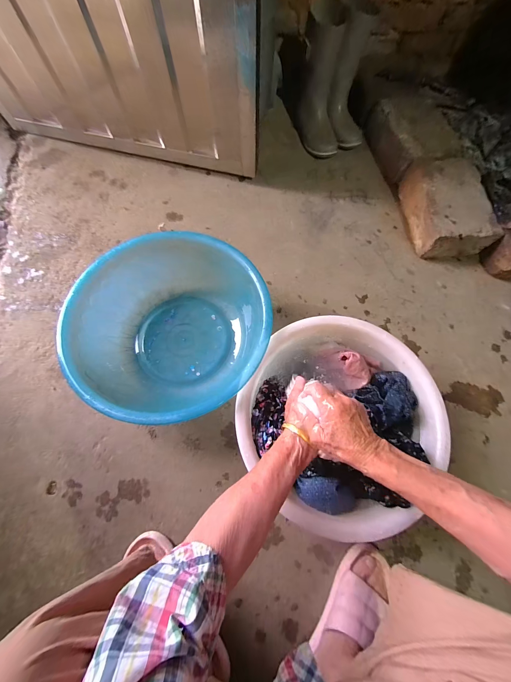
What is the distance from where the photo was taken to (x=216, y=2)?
0.469 metres

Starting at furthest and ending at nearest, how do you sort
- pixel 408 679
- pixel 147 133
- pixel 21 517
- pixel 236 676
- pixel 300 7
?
pixel 300 7 → pixel 147 133 → pixel 21 517 → pixel 236 676 → pixel 408 679

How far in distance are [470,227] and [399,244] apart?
0.158 meters

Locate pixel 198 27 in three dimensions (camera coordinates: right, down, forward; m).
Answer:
(-0.113, -0.625, 0.504)

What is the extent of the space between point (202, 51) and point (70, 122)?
46.9cm

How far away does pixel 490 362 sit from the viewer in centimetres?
61.1

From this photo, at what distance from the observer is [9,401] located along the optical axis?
0.533m

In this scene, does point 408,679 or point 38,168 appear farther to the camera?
point 38,168

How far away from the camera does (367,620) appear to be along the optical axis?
0.402 meters

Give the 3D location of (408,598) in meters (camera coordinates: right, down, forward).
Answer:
(0.214, 0.361, 0.354)

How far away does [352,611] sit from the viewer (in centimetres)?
40.8

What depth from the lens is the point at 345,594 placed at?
1.384ft

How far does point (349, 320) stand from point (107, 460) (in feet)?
1.863

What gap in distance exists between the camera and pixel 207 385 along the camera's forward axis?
55.3cm

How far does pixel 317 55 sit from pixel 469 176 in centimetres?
53.4

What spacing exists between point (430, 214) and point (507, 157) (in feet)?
1.807

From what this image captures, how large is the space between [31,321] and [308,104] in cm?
99.5

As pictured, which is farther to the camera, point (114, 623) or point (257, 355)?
point (257, 355)

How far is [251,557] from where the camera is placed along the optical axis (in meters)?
0.277

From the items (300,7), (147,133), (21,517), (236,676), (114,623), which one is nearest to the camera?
(114,623)

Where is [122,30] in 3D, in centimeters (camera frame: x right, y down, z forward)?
(-27.9, -65.2, 53.1)

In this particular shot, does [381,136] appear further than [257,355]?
Yes

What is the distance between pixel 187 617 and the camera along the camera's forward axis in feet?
0.671
